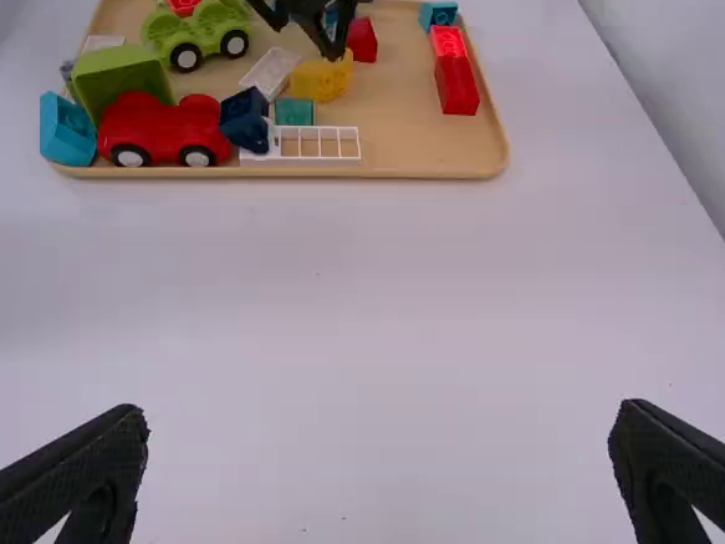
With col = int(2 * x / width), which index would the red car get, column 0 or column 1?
column 0
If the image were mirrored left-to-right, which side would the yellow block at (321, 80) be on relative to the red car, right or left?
left
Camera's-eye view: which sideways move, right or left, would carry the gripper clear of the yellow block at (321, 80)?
right
